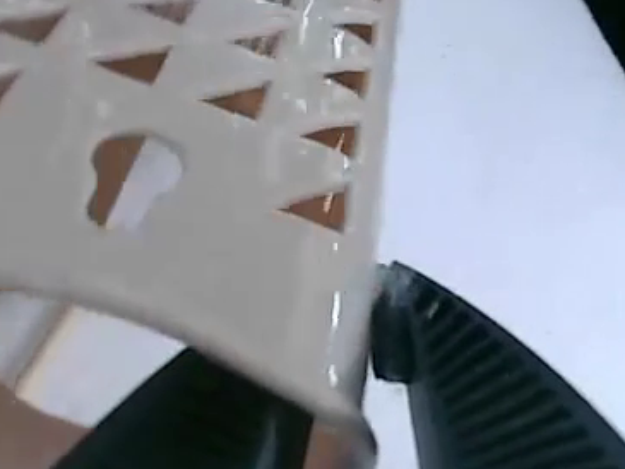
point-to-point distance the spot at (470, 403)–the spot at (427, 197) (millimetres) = 194
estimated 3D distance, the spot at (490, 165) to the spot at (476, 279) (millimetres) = 48
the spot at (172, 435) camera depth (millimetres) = 95
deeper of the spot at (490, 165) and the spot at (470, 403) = spot at (490, 165)
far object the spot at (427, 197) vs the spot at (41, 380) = spot at (427, 197)
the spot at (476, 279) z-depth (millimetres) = 288
